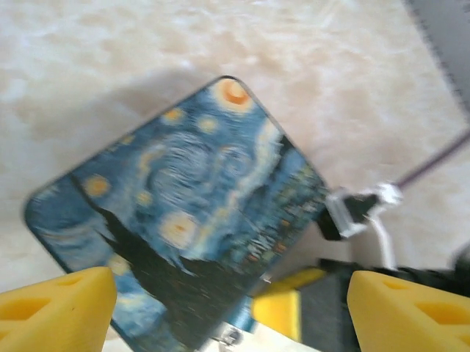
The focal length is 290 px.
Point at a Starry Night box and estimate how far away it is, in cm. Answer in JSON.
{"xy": [189, 205], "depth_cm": 18.5}
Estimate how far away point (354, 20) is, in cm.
43.4
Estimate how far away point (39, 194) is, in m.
0.158
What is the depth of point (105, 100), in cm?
26.4
